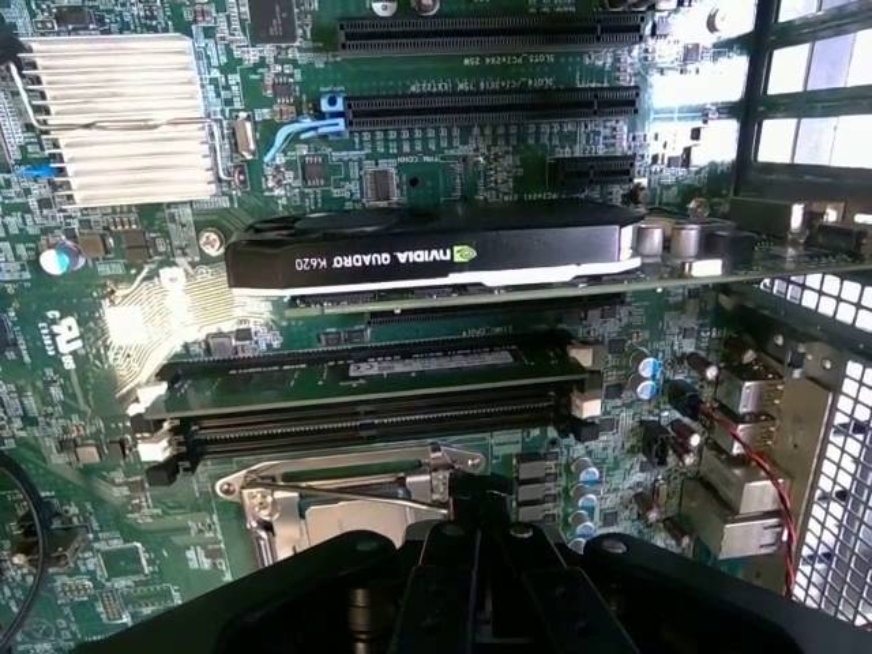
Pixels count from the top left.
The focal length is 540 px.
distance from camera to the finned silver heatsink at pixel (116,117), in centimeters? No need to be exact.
15 centimeters
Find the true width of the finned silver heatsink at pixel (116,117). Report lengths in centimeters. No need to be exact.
5 centimeters
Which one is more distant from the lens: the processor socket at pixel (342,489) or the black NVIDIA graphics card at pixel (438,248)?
The processor socket
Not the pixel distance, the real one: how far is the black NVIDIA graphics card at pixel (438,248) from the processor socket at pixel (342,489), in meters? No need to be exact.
0.13 meters
